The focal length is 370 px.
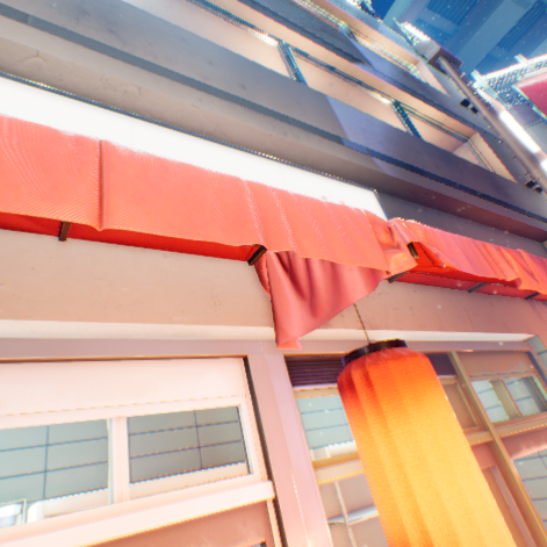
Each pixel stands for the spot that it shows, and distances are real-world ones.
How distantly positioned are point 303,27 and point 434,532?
714cm

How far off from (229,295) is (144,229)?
136 centimetres

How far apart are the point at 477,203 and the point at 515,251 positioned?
4027 millimetres

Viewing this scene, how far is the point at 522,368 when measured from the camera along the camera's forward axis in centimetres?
433

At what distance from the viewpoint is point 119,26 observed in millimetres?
3212

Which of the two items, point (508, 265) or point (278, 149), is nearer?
point (508, 265)

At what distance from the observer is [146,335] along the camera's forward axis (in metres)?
2.01

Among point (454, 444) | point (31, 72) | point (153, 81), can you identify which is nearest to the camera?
point (454, 444)

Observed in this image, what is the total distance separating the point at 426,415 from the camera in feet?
5.23

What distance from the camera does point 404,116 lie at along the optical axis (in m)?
7.35

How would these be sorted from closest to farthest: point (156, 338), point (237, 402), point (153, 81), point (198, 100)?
point (156, 338) < point (237, 402) < point (153, 81) < point (198, 100)

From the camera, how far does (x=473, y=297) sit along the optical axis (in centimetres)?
420

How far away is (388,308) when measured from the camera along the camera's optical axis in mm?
3203

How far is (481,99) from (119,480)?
11836 millimetres

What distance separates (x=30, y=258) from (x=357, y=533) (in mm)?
4200

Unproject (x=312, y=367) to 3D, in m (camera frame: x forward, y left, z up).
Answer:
(2.62, -0.26, -0.64)

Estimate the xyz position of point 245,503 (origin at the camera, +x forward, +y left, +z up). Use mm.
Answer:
(1876, 148, -1136)

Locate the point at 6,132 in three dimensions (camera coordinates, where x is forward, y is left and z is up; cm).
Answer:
(88, 69, 36)

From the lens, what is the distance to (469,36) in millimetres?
23989

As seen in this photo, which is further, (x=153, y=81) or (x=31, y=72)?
(x=153, y=81)

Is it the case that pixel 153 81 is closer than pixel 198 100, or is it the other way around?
pixel 153 81

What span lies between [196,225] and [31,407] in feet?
3.96

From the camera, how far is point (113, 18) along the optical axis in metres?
3.23
